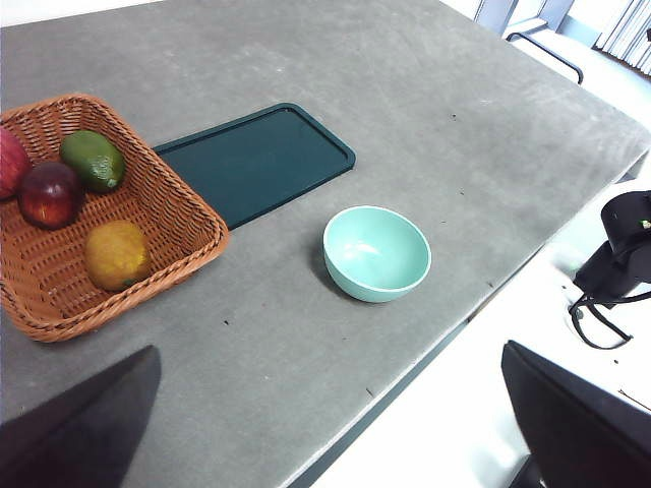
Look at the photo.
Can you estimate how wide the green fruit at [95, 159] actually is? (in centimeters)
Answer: 5.0cm
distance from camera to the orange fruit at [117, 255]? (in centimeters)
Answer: 42.7cm
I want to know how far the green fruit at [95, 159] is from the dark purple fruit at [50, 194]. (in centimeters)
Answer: 6.3cm
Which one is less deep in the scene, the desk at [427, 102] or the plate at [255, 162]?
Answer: the plate
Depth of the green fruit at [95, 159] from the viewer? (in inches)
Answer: 19.3in
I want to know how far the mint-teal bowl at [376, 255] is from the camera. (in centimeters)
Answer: 54.5cm
